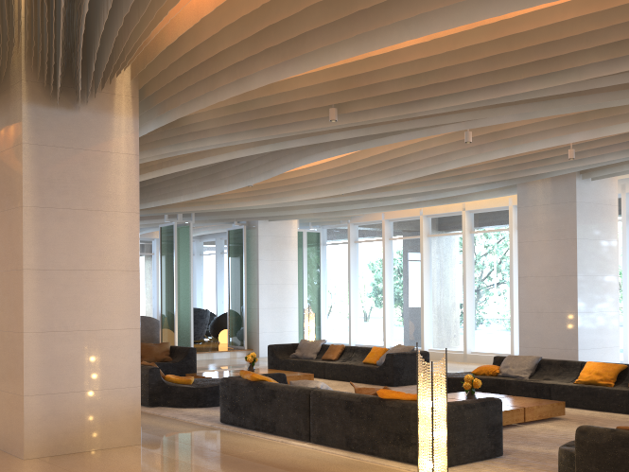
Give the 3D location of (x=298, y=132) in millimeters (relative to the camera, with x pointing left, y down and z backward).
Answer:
(188, -1216, -10042)

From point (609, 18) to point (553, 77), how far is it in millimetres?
1000

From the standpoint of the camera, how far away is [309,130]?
9.94m

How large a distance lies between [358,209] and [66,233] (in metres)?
11.6

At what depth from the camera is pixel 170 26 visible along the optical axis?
7874 millimetres

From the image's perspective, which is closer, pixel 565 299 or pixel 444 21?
pixel 444 21

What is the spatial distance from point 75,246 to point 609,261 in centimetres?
964

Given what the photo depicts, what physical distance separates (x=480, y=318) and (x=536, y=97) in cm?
1094

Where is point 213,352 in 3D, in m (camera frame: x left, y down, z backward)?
(2.53, 2.91, -20.93)

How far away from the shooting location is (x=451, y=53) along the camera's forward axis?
7988 millimetres

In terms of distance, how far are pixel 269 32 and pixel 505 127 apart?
16.0ft

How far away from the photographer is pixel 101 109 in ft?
29.5

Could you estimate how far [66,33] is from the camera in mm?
7318

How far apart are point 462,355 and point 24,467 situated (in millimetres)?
12894

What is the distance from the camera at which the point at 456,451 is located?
7504 mm

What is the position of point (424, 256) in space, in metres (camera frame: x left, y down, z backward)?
(-2.67, 0.51, -20.32)

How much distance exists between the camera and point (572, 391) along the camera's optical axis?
11.2 meters

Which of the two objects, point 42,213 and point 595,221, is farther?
point 595,221

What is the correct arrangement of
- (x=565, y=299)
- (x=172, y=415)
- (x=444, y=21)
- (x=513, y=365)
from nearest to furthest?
(x=444, y=21) → (x=172, y=415) → (x=513, y=365) → (x=565, y=299)

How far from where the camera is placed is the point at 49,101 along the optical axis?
8646 millimetres

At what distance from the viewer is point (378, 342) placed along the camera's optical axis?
2179cm

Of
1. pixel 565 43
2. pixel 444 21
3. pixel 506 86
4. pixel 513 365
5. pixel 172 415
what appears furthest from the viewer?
pixel 513 365

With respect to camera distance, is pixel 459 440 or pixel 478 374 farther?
pixel 478 374
